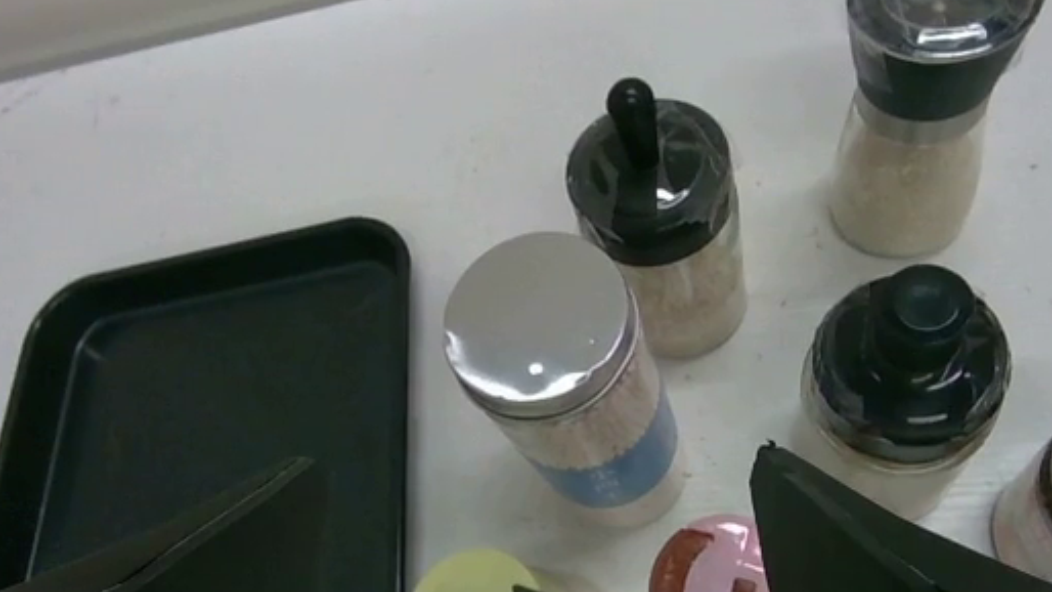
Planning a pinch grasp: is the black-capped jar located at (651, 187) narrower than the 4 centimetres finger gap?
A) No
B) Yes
A
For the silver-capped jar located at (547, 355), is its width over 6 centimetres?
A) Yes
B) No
B
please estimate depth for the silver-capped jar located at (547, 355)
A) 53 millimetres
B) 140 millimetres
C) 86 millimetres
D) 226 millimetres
D
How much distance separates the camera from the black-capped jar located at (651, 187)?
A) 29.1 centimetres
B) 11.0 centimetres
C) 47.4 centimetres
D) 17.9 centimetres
A
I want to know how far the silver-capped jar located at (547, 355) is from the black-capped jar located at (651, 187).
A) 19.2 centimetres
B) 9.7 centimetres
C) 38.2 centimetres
B
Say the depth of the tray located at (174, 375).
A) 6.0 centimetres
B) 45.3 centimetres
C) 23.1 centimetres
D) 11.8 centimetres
B
